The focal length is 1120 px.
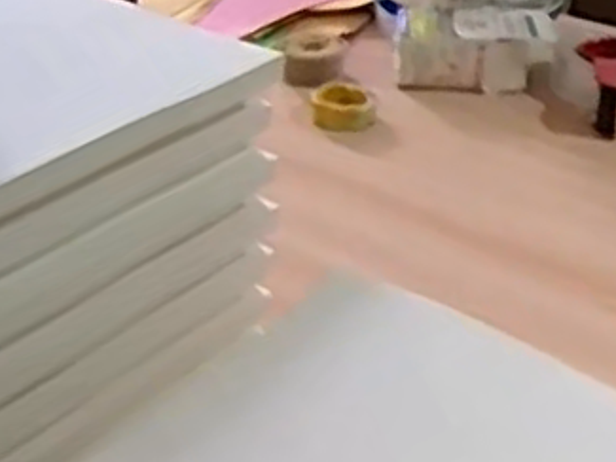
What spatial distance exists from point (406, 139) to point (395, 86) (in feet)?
0.368

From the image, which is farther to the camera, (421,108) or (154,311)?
(421,108)

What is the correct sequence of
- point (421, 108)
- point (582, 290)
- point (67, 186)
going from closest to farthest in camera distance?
point (67, 186), point (582, 290), point (421, 108)

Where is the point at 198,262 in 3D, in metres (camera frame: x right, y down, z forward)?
(-0.063, 0.018, 0.639)

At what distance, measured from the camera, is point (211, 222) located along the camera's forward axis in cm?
64.1

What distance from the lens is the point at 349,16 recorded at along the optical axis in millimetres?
1323

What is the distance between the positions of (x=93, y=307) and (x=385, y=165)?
0.520m

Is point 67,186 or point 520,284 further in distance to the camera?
point 520,284

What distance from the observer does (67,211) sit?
544 millimetres

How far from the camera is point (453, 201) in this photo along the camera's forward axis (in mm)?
1031

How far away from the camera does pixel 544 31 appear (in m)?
1.243

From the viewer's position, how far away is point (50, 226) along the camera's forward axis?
1.764ft

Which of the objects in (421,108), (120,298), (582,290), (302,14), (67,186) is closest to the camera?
(67,186)

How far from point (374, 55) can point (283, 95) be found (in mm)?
151

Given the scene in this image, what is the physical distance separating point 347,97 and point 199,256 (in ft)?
1.732

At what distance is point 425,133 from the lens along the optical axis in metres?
1.124

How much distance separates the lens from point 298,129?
1.119 metres

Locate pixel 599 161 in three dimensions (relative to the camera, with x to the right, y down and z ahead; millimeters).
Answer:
(269, -67, 1105)

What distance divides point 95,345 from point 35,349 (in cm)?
4.3

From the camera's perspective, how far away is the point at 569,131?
114.3 centimetres

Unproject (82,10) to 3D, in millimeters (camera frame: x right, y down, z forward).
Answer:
(-136, -134, 659)

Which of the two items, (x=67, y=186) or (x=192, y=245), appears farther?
(x=192, y=245)

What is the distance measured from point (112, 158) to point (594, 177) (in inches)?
25.52
